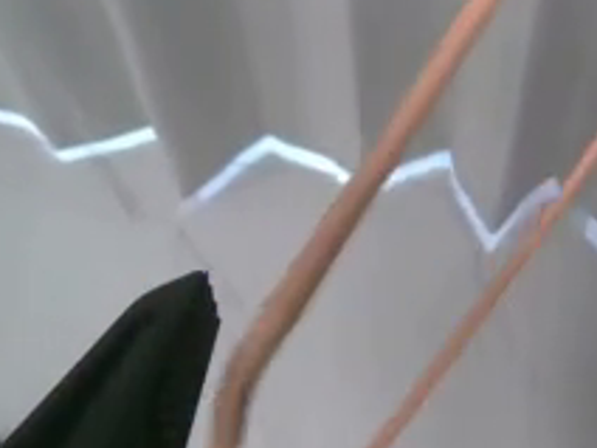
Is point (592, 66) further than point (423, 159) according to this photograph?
No

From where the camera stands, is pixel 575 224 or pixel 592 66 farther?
pixel 575 224

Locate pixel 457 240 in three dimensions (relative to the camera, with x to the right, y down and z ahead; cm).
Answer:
(21.3, 2.1, 121.7)

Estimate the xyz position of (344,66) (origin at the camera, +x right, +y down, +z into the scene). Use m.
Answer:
(0.057, -0.180, 1.083)

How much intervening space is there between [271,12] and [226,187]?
0.291 m

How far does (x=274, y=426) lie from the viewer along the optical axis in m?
1.119

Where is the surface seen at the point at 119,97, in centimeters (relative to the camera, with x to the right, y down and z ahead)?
(-21.7, -15.6, 124.1)

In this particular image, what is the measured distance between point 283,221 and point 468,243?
9.82 inches

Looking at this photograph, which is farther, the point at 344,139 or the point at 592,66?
the point at 344,139

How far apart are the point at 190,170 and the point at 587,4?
0.576 m

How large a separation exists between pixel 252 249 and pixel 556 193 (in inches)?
16.13

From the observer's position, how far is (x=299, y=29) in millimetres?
1075

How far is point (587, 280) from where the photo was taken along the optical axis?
3.843ft

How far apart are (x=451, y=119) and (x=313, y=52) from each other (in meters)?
0.194

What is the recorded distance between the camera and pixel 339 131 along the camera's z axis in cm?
120.3

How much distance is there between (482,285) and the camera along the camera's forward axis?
1.183 meters

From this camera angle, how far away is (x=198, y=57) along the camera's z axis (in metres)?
1.131

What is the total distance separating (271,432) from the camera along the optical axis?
1.116m

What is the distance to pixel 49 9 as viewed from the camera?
1.123 m

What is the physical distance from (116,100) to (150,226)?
0.165 meters

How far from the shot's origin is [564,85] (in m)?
1.005
